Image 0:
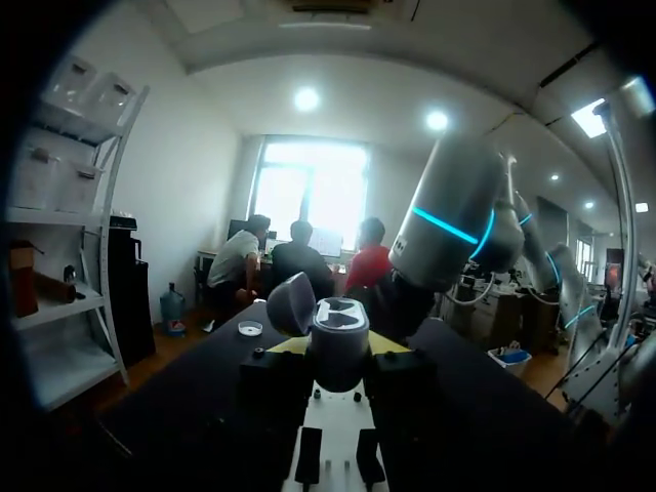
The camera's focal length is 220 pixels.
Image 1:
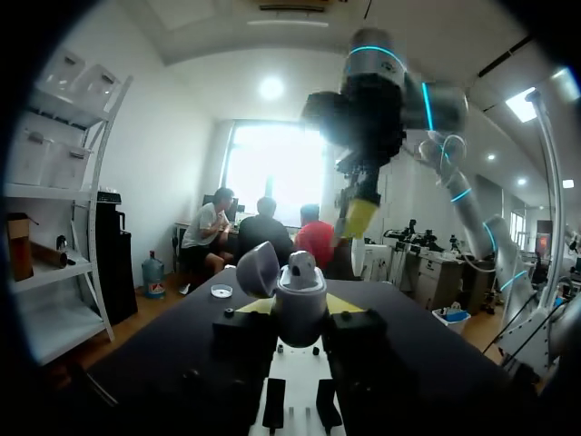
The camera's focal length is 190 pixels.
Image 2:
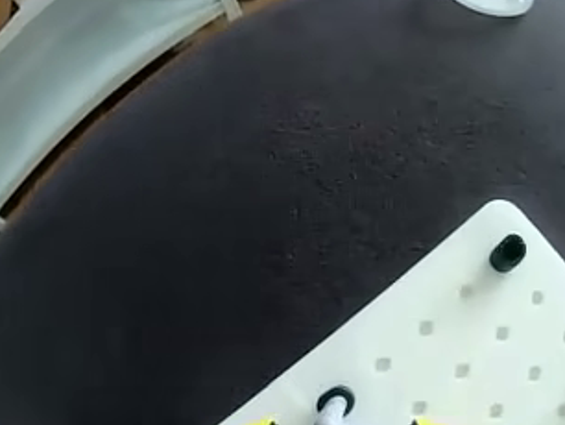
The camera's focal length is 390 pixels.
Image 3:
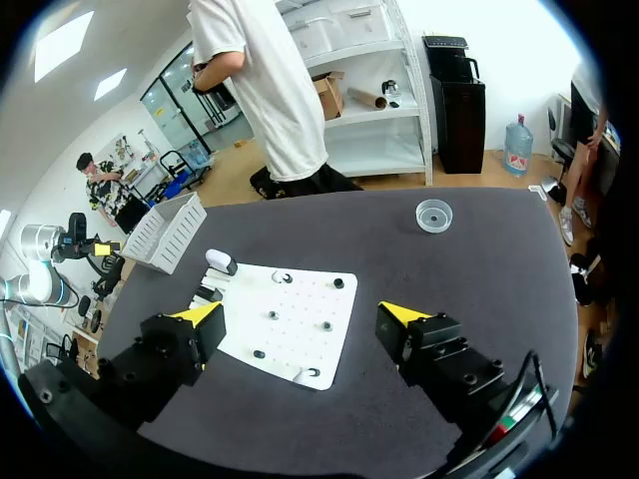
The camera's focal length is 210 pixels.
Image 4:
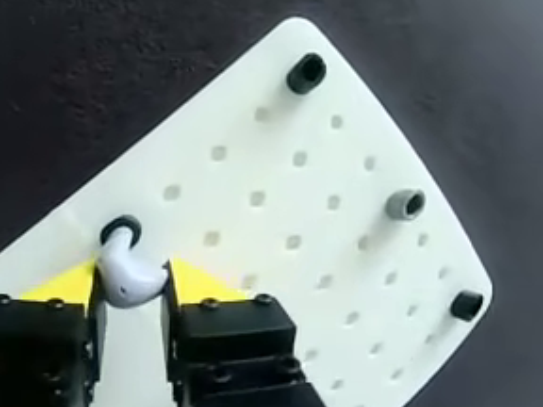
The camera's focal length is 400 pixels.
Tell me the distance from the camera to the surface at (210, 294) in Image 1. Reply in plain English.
Close to 45 cm.

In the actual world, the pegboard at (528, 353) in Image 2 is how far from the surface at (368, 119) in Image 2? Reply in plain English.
I get 12 cm.

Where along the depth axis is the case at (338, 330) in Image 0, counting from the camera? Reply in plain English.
The case at (338, 330) in Image 0 sits about 8 cm away.

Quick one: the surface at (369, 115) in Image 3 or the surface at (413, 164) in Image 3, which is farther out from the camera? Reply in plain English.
That's the surface at (413, 164) in Image 3.

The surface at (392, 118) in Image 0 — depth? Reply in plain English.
Around 219 cm.

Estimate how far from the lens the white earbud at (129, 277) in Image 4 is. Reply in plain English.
The camera is 9 cm from the white earbud at (129, 277) in Image 4.

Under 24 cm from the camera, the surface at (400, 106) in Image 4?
yes

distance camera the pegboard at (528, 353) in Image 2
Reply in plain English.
Roughly 11 cm.

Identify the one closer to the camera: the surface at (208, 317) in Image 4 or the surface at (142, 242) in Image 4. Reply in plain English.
Looks like the surface at (208, 317) in Image 4.

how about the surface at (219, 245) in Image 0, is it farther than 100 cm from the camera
yes

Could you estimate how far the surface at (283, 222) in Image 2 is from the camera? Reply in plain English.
It's about 16 cm away.

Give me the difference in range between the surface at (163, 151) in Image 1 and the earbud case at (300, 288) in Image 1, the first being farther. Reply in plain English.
163 cm, approximately.

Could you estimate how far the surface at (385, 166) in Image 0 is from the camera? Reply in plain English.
The surface at (385, 166) in Image 0 sits about 285 cm away.

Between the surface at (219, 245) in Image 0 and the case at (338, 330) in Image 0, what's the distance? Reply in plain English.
302 cm

